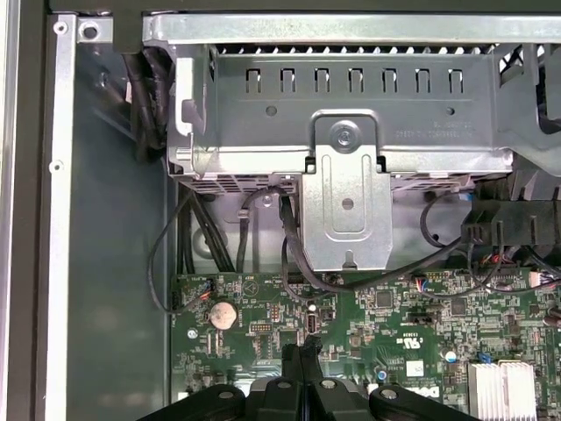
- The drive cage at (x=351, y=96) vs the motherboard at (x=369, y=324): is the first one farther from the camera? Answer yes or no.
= no
